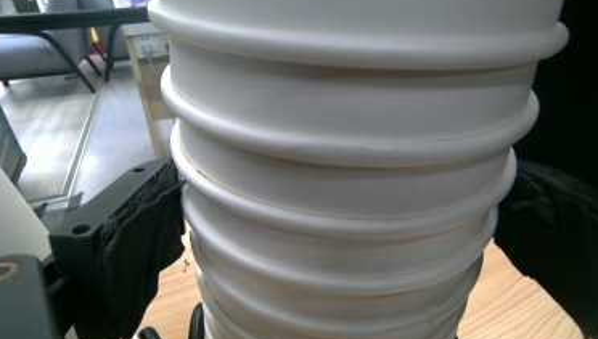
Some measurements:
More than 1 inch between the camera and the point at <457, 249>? Yes
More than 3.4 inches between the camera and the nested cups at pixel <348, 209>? No
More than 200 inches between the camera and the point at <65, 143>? No
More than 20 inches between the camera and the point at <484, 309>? No
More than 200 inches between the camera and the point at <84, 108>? No
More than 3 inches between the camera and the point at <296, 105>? No
